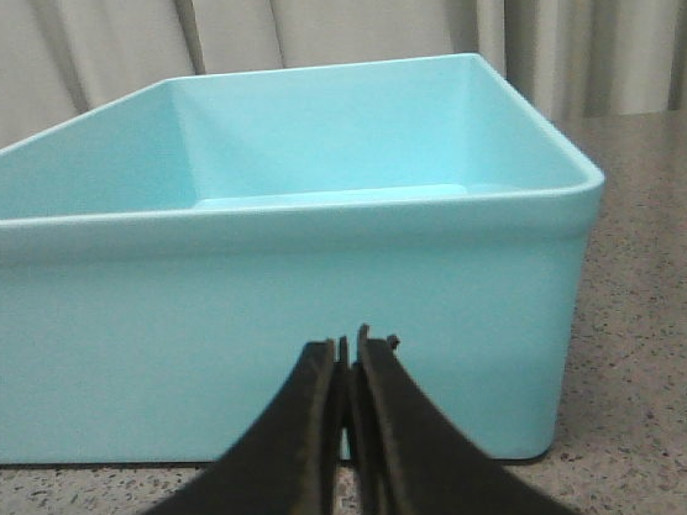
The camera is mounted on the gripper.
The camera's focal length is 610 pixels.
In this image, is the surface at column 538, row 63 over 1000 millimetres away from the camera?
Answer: No.
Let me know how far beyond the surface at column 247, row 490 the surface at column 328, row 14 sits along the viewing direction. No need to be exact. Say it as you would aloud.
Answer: Five hundred sixty millimetres.
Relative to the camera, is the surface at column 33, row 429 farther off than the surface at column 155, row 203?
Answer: No.
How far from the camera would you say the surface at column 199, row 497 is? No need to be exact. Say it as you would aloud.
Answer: Sixty-four millimetres.
